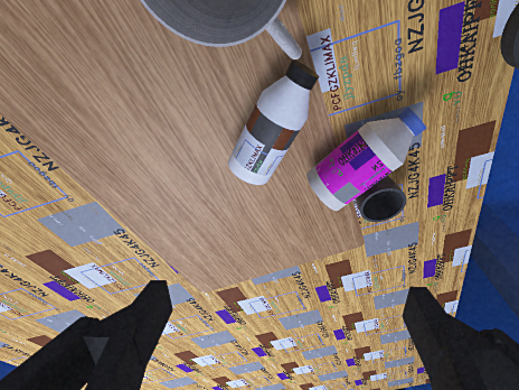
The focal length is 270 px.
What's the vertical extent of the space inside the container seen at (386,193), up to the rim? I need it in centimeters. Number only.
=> 3
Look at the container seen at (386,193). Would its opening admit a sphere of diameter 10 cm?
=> No
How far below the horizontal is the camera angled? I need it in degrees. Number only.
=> 48
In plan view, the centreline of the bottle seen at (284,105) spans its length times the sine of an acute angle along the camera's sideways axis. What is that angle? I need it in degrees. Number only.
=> 27
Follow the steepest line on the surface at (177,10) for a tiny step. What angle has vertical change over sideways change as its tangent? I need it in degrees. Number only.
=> 86
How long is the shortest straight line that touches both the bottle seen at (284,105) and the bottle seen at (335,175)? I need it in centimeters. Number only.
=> 4
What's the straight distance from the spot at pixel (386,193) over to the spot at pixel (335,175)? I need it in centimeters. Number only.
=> 13
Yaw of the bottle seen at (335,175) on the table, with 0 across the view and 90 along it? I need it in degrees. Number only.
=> 49
